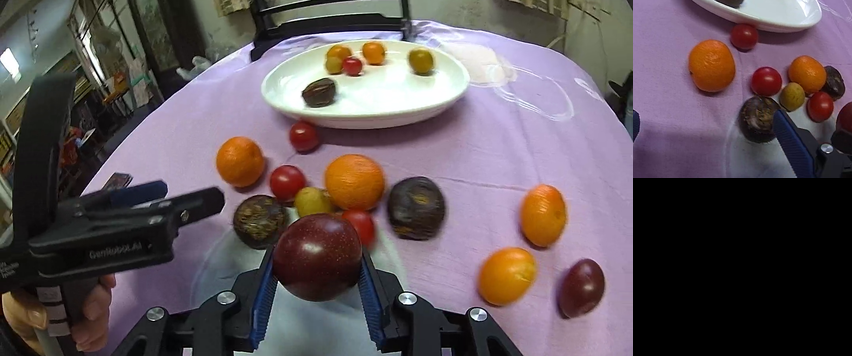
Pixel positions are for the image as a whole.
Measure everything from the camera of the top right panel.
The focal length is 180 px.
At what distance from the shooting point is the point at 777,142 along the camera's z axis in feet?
0.529

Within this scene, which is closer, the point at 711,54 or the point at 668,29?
the point at 711,54

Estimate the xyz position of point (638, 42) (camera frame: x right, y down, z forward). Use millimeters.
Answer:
(-109, -48, 161)

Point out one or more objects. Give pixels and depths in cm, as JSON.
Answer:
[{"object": "dark brown wrinkled fruit", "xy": [759, 119], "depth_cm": 14.4}, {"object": "yellow-green fruit", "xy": [792, 96], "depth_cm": 16.9}, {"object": "white oval plate", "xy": [789, 12], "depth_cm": 27.4}]

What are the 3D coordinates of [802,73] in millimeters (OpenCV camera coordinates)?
(62, -14, 178)

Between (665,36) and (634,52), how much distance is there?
0.040 meters

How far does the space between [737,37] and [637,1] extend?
15.0 centimetres

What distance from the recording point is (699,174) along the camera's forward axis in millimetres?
125

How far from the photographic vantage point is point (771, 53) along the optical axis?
21.6cm

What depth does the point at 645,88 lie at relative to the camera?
14.2 centimetres

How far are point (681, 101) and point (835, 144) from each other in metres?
0.139

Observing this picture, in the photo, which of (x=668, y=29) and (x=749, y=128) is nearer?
(x=749, y=128)

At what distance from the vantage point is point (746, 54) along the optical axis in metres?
0.201

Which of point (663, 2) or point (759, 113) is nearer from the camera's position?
point (759, 113)

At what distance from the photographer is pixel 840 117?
0.464 feet

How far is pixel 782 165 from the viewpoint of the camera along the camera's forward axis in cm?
15.1

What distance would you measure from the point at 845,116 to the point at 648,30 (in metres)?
0.219

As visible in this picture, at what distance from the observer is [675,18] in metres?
0.195
